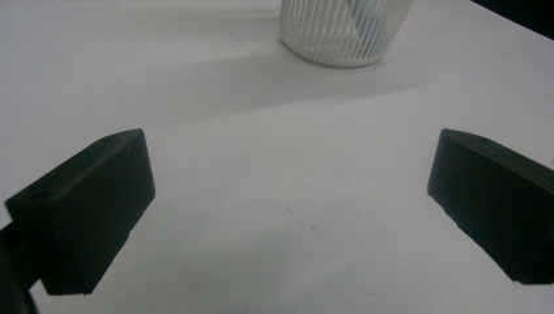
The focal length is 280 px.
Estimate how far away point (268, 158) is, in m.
0.190
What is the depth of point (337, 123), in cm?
22.9
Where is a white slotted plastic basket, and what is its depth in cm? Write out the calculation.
Position in the image: (337, 32)
Edges: (281, 33), (395, 33)
Size in pixels = 395 - 281 = 114 px
Actual size ≈ 11.5 cm
Distance from the camera = focal length * actual size / size in pixels = 280 * 11.5 / 114 = 28.2 cm
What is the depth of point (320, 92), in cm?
25.7
